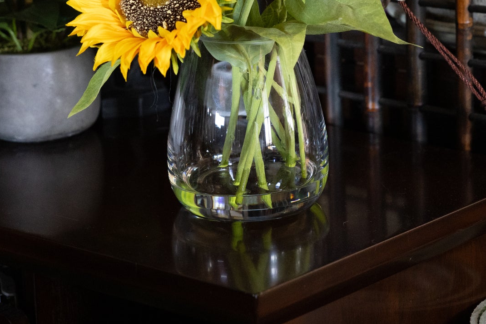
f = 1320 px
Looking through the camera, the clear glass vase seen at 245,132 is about 1.15 m away.
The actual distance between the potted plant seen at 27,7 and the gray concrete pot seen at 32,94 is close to 0.09 m.
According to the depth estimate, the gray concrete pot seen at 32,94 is 1.35 m from the camera.
